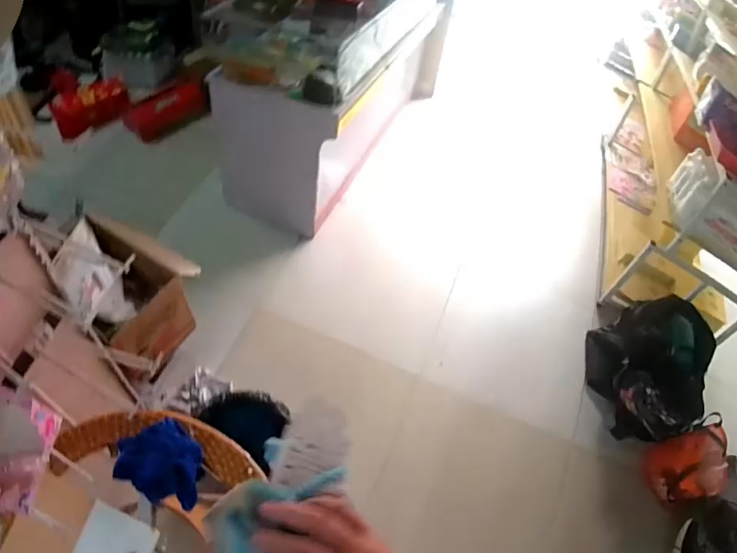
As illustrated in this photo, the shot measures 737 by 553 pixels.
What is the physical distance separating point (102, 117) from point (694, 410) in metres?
2.73

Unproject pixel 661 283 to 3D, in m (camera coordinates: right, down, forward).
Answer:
(1.210, -0.007, 1.767)

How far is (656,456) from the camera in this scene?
1.40 metres

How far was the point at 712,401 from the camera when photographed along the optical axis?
3.64m

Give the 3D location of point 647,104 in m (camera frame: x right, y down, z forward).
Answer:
(1.346, -0.851, 1.985)

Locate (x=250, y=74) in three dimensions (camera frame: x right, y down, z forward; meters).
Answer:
(-0.330, -0.607, 1.345)

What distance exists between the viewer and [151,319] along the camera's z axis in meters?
1.06

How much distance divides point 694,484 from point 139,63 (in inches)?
115.59

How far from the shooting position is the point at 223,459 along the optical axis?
79.1cm

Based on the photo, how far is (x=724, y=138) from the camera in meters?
1.26

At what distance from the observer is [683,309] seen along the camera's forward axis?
1.64 meters

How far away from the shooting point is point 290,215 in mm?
1684

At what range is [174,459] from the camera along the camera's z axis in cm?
77.1

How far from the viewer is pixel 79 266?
56.2cm

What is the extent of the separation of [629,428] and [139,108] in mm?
2468
